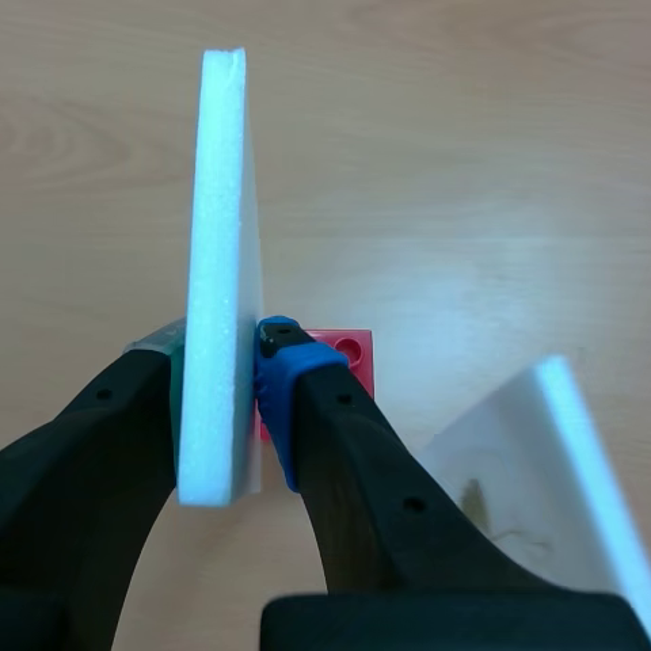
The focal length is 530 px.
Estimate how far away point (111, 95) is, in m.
0.251
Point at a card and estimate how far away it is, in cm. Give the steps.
Location: (217, 271)
Opposite edges: (216, 506), (227, 51)
Span in pixels = sqrt((227 - 216)^2 + (506 - 51)^2) = 455 px
Real span: about 8.2 cm
Distance = focal length * real span / span in pixels = 530 * 8.2 / 455 = 9.6 cm
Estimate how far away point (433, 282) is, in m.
0.209
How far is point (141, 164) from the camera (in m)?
0.235
